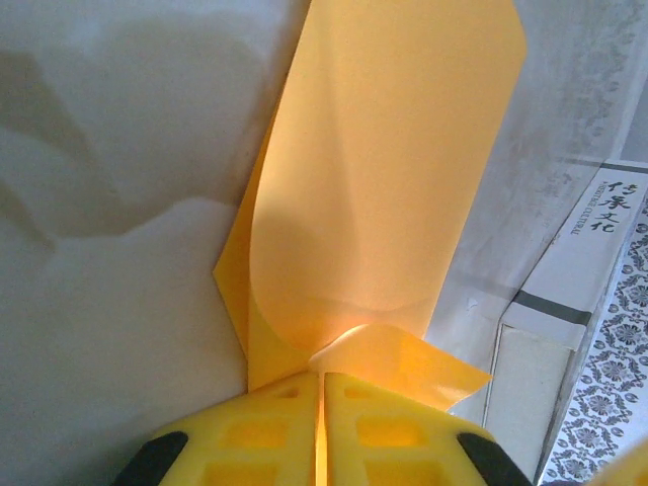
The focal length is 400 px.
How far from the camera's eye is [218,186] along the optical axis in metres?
0.061

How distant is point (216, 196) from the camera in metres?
0.062

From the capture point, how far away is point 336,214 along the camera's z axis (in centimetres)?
8.5

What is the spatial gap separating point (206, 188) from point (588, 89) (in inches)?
10.67

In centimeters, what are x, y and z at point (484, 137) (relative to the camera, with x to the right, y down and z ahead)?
(5.6, -3.7, 13.3)

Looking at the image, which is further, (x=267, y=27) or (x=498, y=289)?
(x=498, y=289)

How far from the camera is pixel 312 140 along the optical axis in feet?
0.241

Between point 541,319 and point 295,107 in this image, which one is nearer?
point 295,107

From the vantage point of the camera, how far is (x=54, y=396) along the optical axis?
51 millimetres

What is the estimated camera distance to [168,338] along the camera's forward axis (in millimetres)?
62

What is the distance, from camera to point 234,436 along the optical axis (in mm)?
69

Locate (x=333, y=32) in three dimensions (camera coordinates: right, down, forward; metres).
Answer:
(0.003, -0.038, 0.070)

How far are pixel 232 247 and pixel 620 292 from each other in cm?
66.2

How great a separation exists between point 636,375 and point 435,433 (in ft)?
2.230

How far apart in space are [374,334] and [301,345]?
29 mm

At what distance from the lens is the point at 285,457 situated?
0.058 metres

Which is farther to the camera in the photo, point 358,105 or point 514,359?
point 514,359
